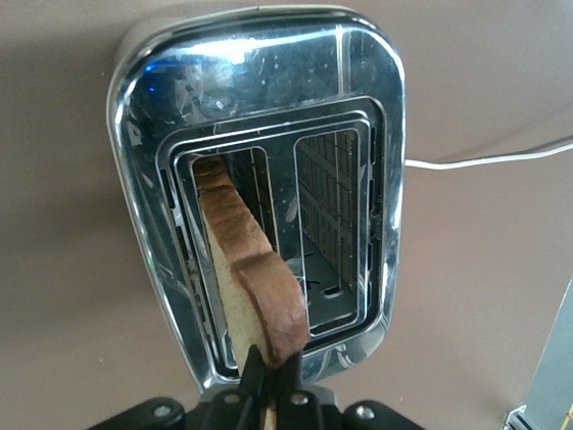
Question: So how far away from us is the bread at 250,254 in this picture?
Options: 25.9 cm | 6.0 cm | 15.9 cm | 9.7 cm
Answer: 15.9 cm

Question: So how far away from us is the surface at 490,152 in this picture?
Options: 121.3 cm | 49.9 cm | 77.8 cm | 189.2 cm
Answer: 49.9 cm

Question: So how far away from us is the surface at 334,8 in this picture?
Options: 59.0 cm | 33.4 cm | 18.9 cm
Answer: 18.9 cm

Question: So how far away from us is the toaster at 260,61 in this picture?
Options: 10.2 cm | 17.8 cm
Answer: 17.8 cm

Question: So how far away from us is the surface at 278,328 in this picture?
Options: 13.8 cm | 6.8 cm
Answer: 13.8 cm

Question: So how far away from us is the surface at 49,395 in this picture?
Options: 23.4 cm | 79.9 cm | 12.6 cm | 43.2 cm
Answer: 43.2 cm

